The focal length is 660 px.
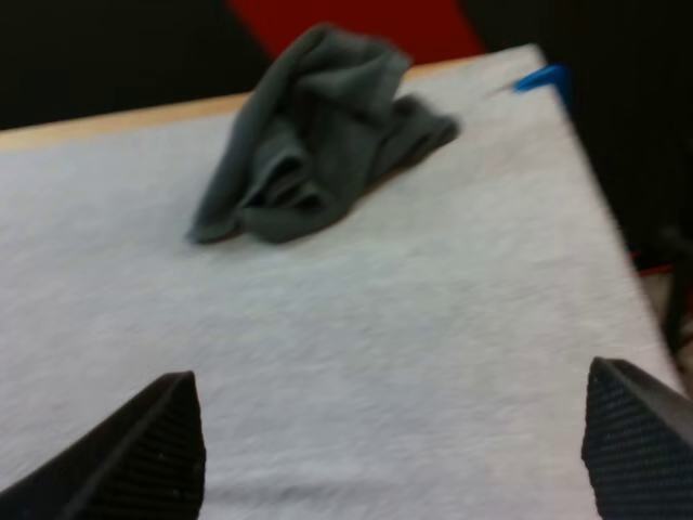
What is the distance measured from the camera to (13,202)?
68.5cm

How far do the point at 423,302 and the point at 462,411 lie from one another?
0.315ft

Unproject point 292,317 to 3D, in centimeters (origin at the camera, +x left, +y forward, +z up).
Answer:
(4.7, 50.7, -3.7)

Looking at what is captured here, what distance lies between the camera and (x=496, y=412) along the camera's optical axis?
42.0 cm

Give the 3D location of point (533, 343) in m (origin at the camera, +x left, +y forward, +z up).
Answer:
(-0.122, 0.450, -0.050)

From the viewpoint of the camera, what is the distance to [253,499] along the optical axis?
16.23 inches

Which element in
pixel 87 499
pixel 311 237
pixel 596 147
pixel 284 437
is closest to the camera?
pixel 87 499

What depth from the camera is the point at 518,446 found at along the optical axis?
40.2 centimetres

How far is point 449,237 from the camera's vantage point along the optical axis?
533 mm

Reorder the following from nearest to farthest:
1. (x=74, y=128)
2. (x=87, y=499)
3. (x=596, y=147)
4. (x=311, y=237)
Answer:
(x=87, y=499) → (x=311, y=237) → (x=74, y=128) → (x=596, y=147)

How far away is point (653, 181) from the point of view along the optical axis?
3.460 ft

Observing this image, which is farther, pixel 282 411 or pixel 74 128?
pixel 74 128

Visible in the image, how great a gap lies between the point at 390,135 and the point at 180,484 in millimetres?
503

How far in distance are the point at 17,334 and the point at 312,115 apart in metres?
0.31

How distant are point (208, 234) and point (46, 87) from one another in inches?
22.22

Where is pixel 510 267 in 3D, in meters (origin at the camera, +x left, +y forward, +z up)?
(-0.118, 0.500, 0.002)

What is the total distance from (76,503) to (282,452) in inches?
14.57

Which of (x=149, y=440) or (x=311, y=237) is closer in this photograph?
(x=149, y=440)

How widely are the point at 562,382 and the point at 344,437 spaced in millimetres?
144

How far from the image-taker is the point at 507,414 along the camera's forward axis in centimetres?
41.8

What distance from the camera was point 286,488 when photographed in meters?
0.41

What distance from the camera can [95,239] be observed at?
2.029 feet

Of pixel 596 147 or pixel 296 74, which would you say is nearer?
pixel 296 74
